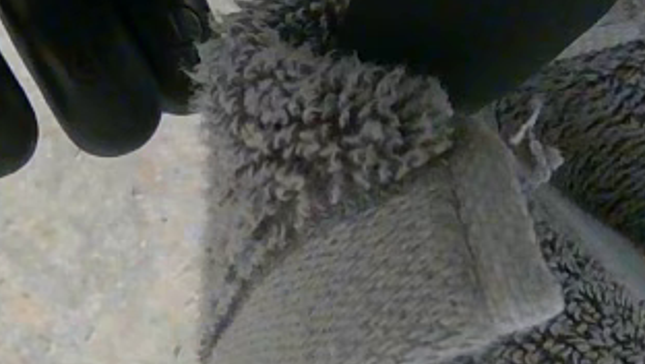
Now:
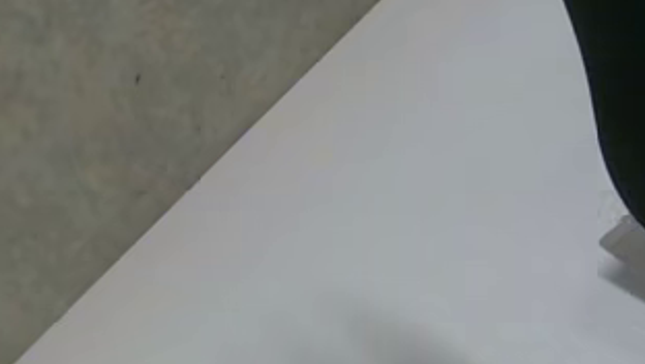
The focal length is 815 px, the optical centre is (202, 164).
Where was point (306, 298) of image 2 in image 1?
out of view
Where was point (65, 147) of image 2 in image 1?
out of view
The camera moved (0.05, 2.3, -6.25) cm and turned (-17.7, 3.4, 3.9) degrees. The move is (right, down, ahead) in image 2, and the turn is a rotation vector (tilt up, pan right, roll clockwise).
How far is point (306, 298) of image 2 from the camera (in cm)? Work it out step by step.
In image 1: out of view, so can't triangulate
Depth ≈ 43.5 cm
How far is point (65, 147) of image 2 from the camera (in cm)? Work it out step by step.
In image 1: out of view, so can't triangulate
Depth ≈ 67.6 cm
